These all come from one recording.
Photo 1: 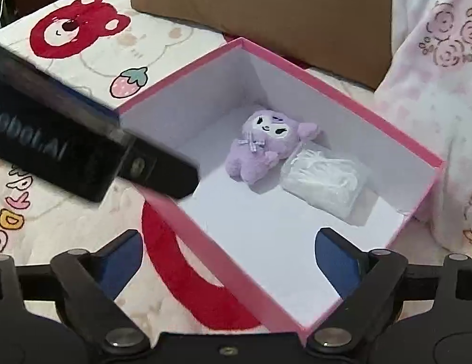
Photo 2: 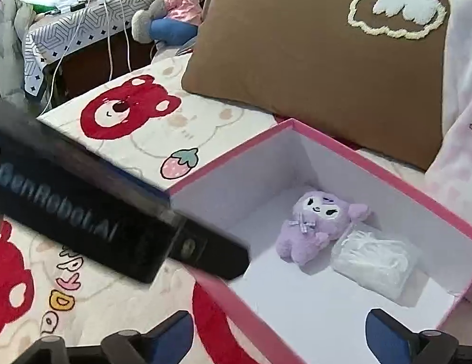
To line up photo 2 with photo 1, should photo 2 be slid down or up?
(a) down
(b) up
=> b
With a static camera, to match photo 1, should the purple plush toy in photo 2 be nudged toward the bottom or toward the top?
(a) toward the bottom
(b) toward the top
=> b
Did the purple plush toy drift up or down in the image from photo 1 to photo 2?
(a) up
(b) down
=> b
